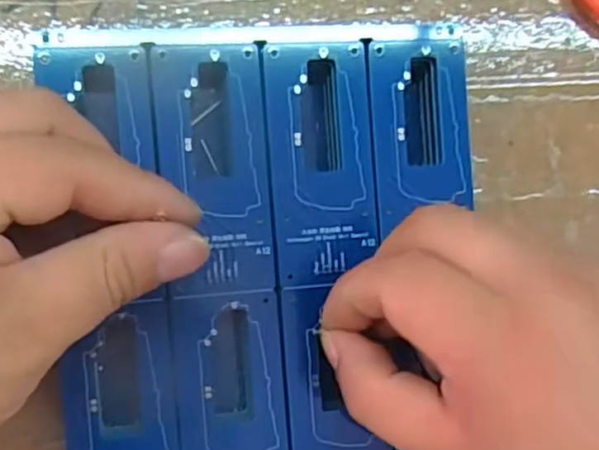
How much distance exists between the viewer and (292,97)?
0.243 m

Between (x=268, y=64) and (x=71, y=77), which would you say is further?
(x=268, y=64)

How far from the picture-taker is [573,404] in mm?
177

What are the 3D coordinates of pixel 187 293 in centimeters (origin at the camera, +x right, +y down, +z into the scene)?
(-4.1, 2.5, 22.7)

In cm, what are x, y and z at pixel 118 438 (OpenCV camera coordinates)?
(-6.5, 7.7, 21.6)

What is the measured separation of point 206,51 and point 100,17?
0.046 m

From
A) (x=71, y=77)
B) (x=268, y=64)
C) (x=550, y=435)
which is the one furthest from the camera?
(x=268, y=64)

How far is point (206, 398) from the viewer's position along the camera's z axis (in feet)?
0.739

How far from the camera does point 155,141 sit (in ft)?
0.746

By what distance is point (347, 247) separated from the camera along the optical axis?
0.804 feet

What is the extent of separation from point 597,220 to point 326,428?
155 mm

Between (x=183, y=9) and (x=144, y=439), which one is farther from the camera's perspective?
(x=183, y=9)

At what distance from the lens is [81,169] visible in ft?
0.528

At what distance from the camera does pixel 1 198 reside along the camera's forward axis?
14.6 centimetres

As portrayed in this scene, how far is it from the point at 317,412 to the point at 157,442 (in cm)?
6.1

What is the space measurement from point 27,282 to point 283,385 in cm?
11.3

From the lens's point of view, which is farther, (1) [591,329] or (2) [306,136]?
(2) [306,136]

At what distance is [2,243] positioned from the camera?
0.152m

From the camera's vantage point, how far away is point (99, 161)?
166 mm

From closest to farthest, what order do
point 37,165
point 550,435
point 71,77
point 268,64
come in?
point 37,165 < point 550,435 < point 71,77 < point 268,64

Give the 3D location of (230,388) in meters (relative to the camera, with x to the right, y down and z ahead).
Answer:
(-0.026, 0.061, 0.229)

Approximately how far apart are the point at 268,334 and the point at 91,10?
0.140 metres

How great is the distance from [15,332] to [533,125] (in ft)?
0.763
